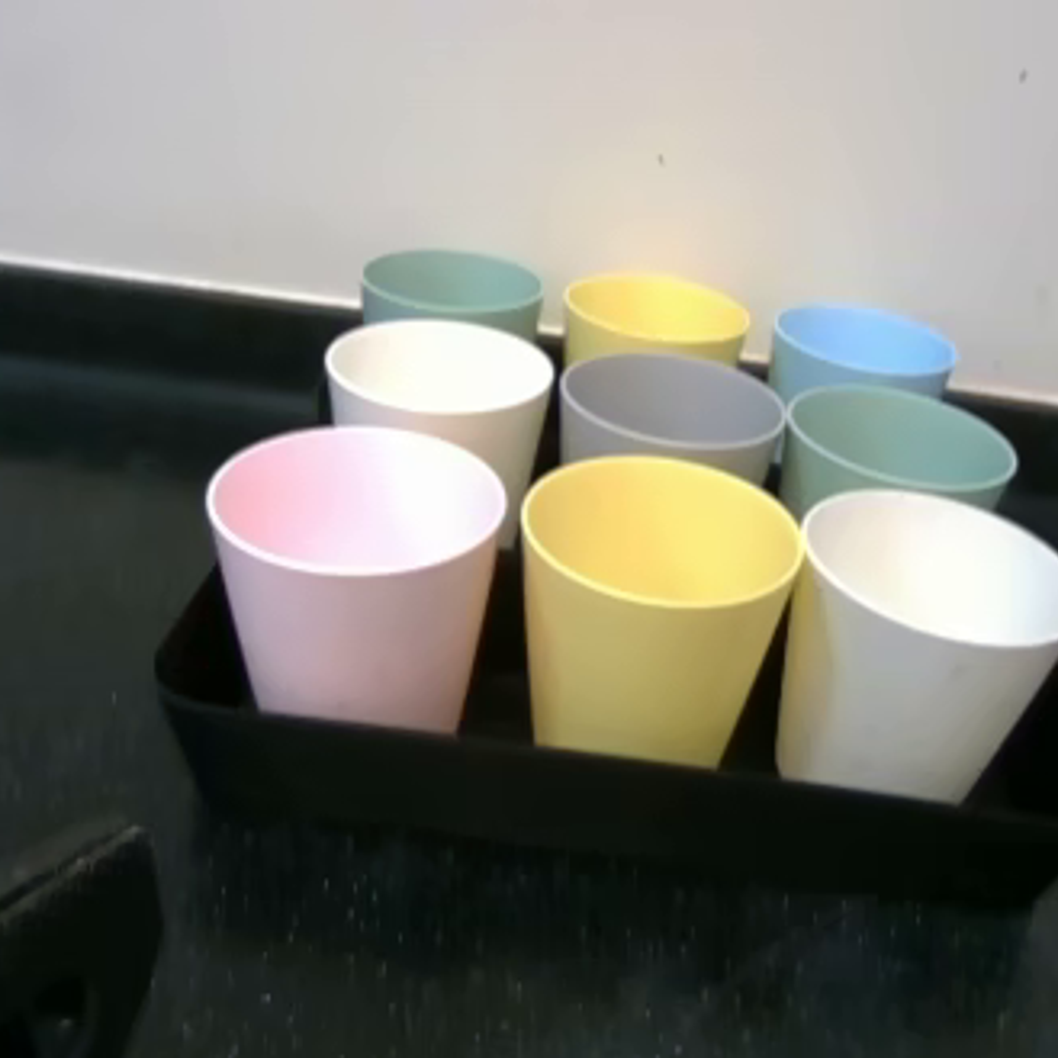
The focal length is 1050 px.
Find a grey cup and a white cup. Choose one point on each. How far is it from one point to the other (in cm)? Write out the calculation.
Grey cup: pixel (654, 403), depth: about 38.9 cm
White cup: pixel (937, 599), depth: about 31.1 cm
Difference across the image: about 10.8 cm
Depth difference = 38.9 - 31.1 = 7.8 cm
Straight-line distance = sqrt(difference across the image^2 + depth difference^2) = sqrt(10.8^2 + 7.8^2) = 13.3 cm
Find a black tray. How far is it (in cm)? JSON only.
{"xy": [480, 786], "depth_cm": 27.8}
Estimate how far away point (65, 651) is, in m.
0.348
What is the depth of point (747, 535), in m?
0.299
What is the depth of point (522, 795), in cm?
27.8
